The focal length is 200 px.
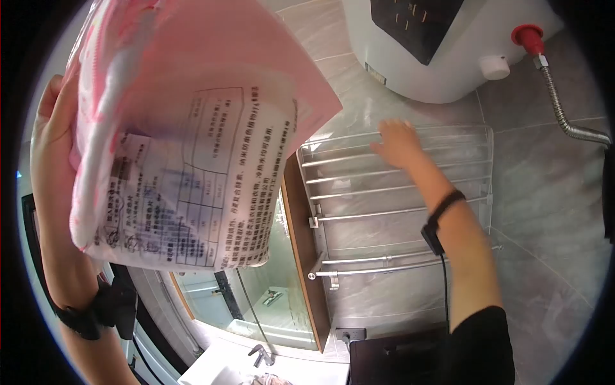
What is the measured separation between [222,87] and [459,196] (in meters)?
0.363

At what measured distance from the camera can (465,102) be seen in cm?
39.3

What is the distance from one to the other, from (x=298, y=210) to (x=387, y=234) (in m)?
0.278

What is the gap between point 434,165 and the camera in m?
0.308

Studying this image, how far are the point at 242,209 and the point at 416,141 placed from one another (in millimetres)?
366

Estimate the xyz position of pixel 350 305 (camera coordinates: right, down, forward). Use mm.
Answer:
(115, 401, 618)

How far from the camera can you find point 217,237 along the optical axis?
111 millimetres

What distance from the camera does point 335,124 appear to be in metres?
0.549

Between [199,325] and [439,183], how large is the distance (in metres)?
1.505

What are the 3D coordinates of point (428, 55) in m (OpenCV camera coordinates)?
(0.133, -0.165, 0.164)

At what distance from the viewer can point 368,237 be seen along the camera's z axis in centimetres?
57.0

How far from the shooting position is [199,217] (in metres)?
0.103

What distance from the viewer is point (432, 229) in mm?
306

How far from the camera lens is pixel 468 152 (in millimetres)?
435

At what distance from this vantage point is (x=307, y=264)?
20.04 inches

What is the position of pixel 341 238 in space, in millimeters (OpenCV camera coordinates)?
(71, 137, 586)
